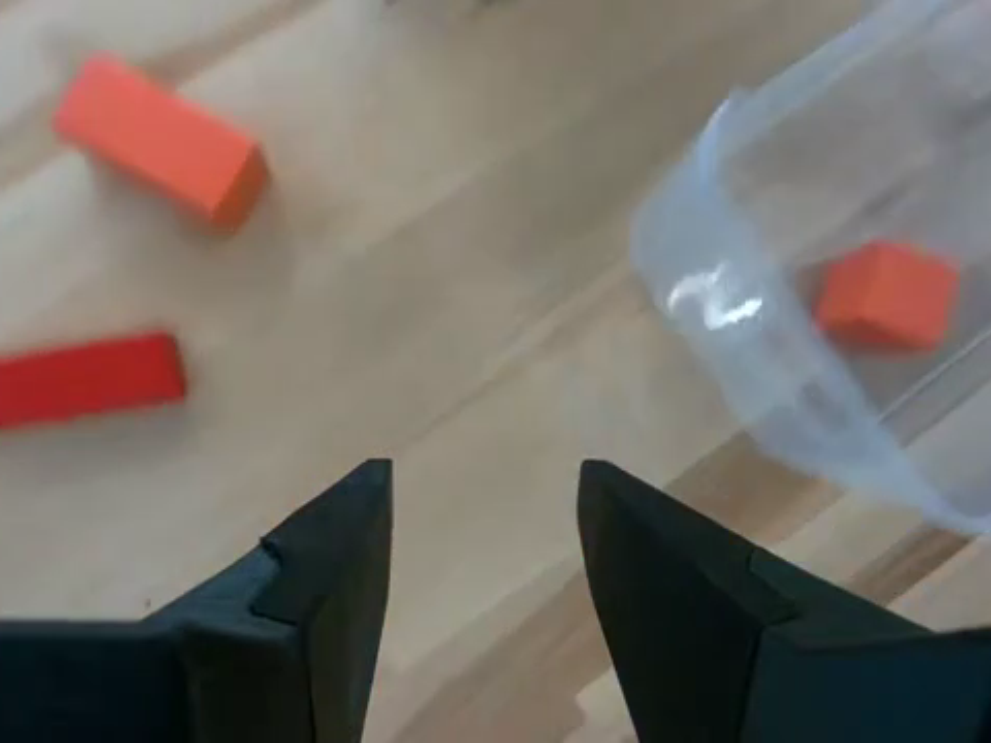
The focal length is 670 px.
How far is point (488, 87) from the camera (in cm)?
25.1
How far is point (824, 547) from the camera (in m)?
0.254
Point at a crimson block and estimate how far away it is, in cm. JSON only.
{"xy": [60, 382], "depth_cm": 22.1}
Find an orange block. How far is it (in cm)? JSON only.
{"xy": [164, 141], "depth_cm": 21.4}
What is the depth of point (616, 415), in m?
0.250
